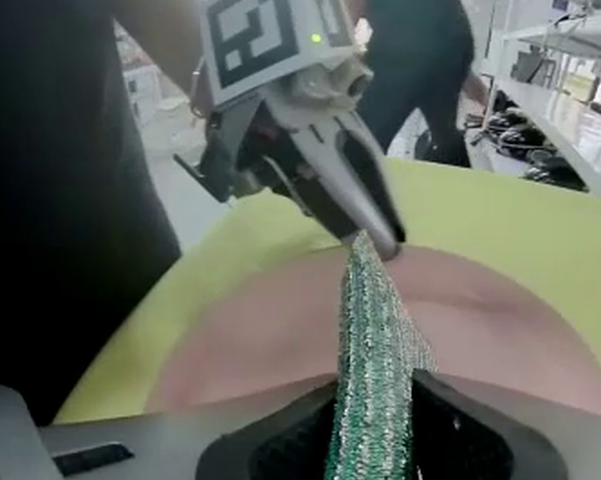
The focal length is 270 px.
| range to the surface at x=166, y=336 (millimetres) | 201 |
| range to the surface at x=284, y=56 (millimetres) | 131 |
| the surface at x=587, y=80 to the surface at x=311, y=47 dist (millimetres) | 6260 |
| nearer item, the surface at x=311, y=47 vs the surface at x=540, y=17 | surface at x=311, y=47 |
| spatial distance the surface at x=367, y=266 to the surface at x=284, y=56 (millimetres) | 115 |
| the surface at x=565, y=172 depth estimate (millimetres) | 883 |
| the surface at x=540, y=17 ↔ the surface at x=166, y=336 distance (millimetres) | 5894 |
